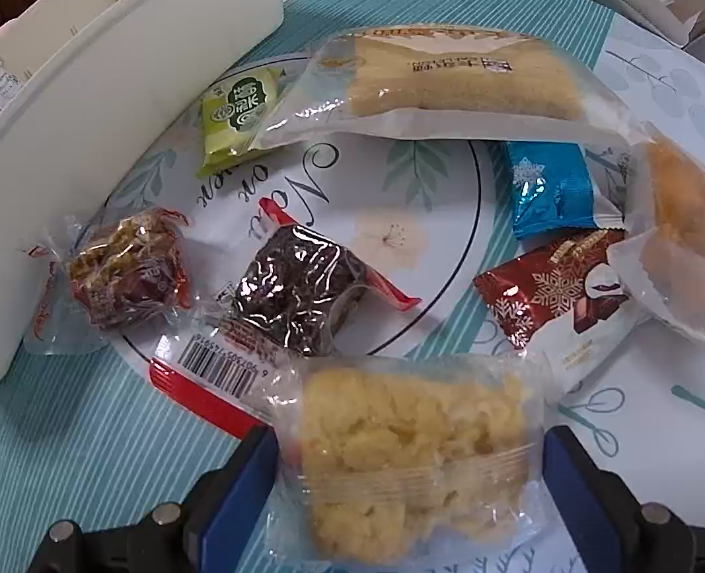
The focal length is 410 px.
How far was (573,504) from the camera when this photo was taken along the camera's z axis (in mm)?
77

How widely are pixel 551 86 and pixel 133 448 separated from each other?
0.218 m

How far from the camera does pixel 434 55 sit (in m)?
0.148

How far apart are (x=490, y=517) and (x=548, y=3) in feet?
1.156

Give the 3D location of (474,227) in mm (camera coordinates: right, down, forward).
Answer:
(49, -25, 160)

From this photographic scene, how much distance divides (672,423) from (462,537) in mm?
101

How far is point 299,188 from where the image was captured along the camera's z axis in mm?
176

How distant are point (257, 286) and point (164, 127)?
13.1 cm

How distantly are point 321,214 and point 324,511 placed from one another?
0.379 feet

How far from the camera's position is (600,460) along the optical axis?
11.8 cm

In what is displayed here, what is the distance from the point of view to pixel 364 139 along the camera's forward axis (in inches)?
7.35

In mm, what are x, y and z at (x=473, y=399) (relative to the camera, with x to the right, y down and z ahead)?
(33, 31, 106)

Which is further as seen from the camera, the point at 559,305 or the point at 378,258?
the point at 378,258

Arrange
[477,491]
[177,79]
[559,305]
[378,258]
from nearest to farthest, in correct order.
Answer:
[477,491] → [559,305] → [378,258] → [177,79]

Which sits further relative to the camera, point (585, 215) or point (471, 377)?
point (585, 215)

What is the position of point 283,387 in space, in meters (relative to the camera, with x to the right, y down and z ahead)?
(-0.021, 0.029, 0.116)

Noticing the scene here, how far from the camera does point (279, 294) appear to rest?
139mm

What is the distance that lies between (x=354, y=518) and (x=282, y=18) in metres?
0.283

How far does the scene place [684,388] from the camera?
12.3 centimetres

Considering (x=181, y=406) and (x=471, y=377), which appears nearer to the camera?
(x=471, y=377)

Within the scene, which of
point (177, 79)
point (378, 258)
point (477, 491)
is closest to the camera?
point (477, 491)

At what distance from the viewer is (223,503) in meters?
0.077

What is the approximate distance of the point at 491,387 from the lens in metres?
0.108
